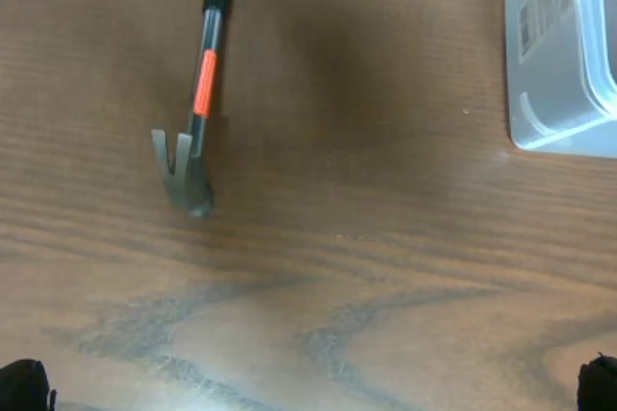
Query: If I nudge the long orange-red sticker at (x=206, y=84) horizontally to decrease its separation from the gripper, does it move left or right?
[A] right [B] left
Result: [A] right
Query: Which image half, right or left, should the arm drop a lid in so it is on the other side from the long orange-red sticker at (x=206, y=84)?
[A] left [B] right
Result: [B] right
